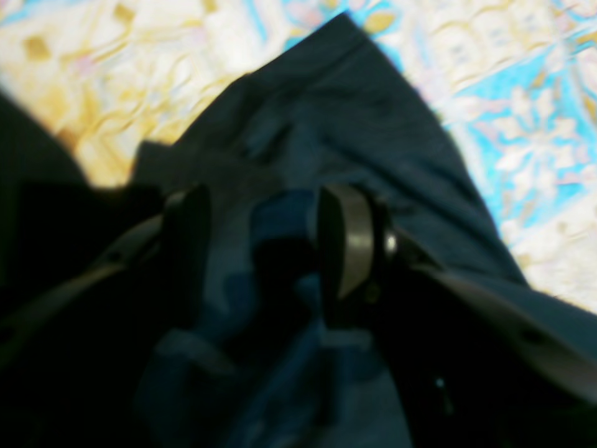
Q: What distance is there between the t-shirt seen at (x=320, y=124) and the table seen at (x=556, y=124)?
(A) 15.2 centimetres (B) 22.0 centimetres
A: A
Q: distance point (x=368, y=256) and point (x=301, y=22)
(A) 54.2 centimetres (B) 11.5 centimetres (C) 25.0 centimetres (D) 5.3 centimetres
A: B
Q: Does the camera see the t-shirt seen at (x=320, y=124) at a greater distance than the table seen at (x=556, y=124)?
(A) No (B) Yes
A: A
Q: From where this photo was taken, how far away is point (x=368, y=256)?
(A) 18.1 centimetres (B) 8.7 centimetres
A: B
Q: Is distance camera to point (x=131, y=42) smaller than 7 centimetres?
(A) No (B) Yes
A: A
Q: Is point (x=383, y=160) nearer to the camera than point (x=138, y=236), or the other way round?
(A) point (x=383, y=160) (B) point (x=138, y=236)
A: B
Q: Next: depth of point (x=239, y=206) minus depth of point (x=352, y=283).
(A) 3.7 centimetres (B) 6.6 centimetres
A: A
